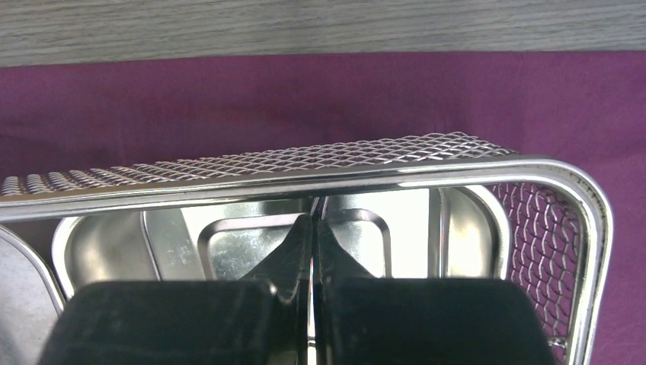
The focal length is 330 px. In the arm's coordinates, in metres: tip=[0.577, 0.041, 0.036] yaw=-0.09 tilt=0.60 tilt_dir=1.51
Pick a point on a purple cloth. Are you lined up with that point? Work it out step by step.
Purple cloth: at (554, 104)
Going straight down, the gripper lands at: (313, 217)
Error right in the image ~ 0.106 m
Error up in the image ~ 0.055 m
Image right, in the arm's axes = (cos(yaw), sin(yaw)) = (cos(-0.09), sin(-0.09)) = (0.996, -0.090)
Image up, in the arm's axes = (-sin(yaw), cos(yaw)) = (0.090, 0.996)
Move = error right * image right + error up * image up = 0.106 * (0.996, -0.090) + 0.055 * (0.090, 0.996) = (0.111, 0.045) m
New position = tip + move = (0.577, 0.041) + (0.111, 0.045) = (0.688, 0.086) m
Distance to move = sqrt(0.111**2 + 0.045**2) = 0.120 m
Lined up (within 0.02 m)? 0.120 >= 0.02, so no
